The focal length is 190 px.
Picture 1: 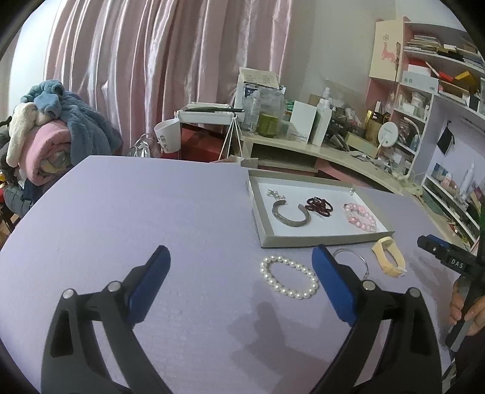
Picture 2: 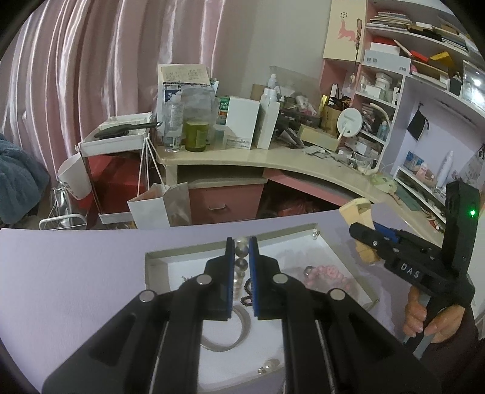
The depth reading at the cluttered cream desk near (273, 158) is 68.3cm.
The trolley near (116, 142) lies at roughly 39.6cm from the camera.
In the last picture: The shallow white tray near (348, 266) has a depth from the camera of 26.2cm.
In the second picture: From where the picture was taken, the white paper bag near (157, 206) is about 48.6cm away.
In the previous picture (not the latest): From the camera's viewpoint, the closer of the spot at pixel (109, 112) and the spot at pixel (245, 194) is the spot at pixel (245, 194).
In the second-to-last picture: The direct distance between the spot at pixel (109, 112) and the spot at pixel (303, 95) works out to 120.6cm.
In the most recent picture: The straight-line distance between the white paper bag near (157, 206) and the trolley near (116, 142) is 21.7cm.
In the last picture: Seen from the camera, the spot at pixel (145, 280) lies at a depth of 18.3cm.
